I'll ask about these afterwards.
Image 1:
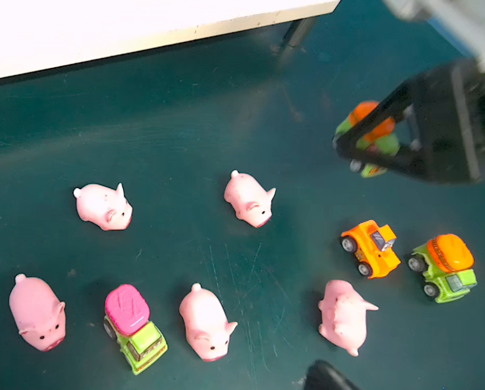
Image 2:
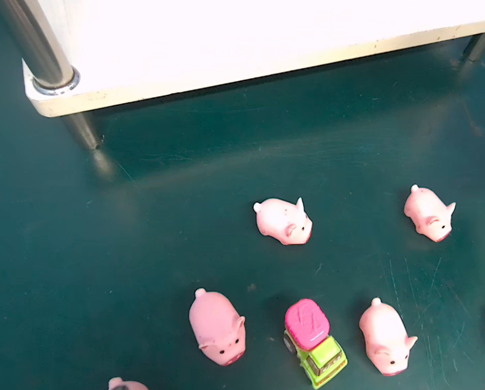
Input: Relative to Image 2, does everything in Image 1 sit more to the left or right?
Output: Left.
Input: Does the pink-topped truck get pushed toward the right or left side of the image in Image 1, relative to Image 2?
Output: Left.
